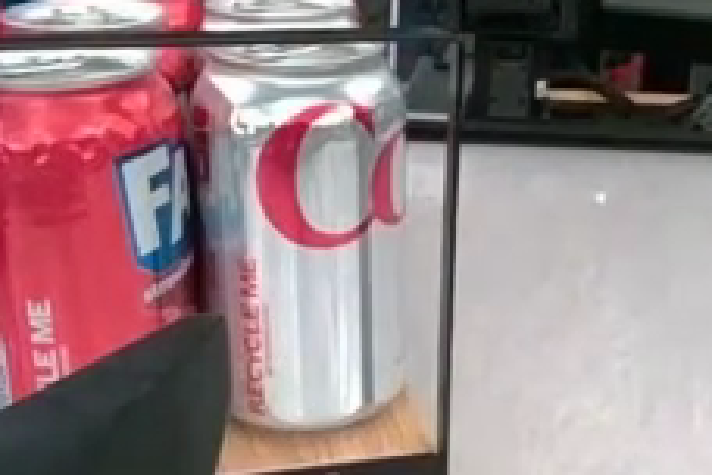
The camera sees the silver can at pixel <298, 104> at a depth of 28.2 cm.
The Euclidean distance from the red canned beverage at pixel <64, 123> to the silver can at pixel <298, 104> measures 6.1 cm.
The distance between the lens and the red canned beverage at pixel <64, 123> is 25.9 cm.
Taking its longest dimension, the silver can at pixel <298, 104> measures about 12.0 cm.
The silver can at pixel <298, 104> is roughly 5.8 cm across.
